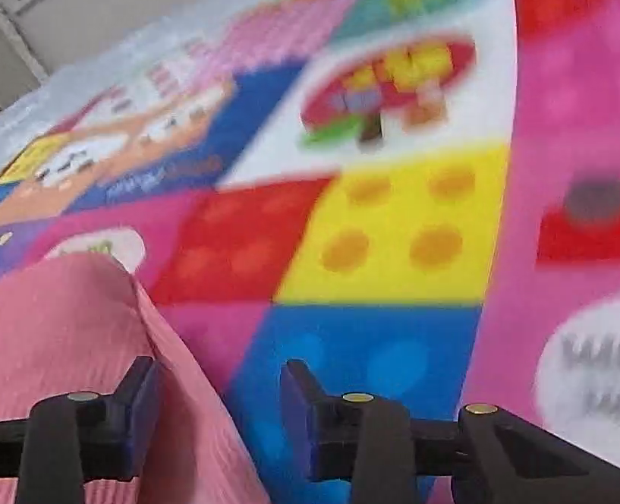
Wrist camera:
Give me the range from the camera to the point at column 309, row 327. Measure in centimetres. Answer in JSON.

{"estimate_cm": 22.9}

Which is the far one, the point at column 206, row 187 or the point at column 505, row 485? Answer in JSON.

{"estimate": "point at column 206, row 187"}

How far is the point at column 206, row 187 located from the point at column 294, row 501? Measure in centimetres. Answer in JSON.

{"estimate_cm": 24.3}

